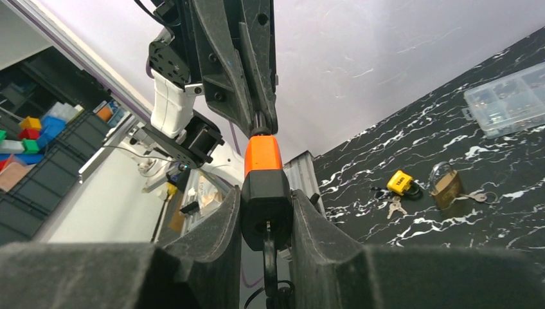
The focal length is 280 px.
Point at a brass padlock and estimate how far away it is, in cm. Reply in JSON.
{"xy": [447, 188], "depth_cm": 52.2}
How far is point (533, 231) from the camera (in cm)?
43.8
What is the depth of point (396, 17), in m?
0.70
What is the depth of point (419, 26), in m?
0.71
